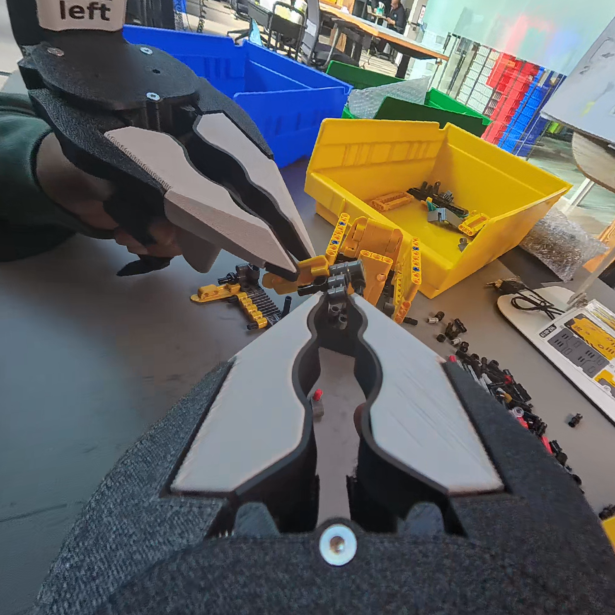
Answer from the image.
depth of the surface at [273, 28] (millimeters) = 2152
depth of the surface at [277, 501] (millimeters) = 68
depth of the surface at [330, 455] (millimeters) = 201
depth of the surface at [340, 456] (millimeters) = 202
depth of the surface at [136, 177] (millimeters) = 154
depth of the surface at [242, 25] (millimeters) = 4510
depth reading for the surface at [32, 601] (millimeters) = 138
